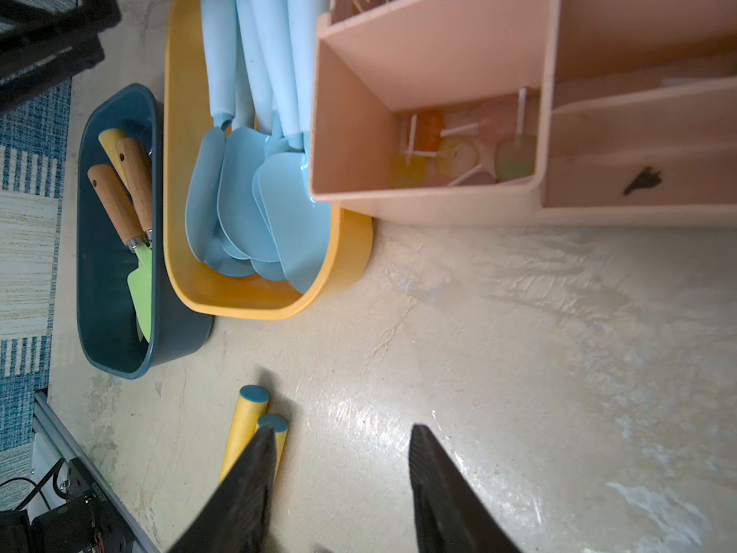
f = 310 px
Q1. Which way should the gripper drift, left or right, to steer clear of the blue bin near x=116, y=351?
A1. Right.

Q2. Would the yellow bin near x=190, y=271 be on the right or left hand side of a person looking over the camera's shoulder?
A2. Left.

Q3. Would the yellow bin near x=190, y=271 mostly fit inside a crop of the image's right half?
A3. No.

